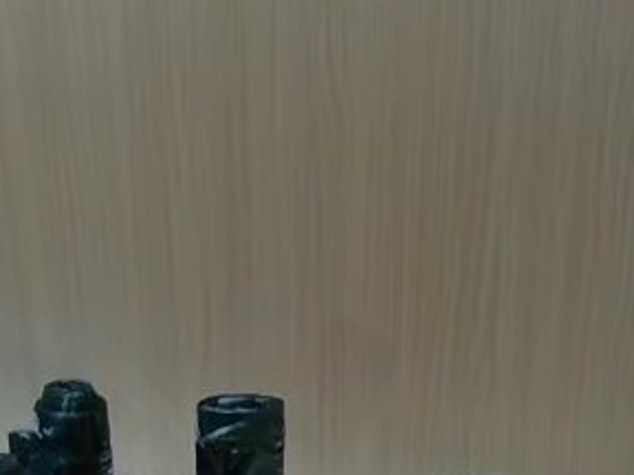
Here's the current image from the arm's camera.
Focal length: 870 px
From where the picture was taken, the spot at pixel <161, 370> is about 65.5 centimetres away.
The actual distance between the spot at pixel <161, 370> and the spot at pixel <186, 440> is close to 5.9 centimetres.
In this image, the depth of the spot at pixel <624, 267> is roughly 53.8 centimetres.
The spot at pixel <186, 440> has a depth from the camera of 66.2 centimetres.
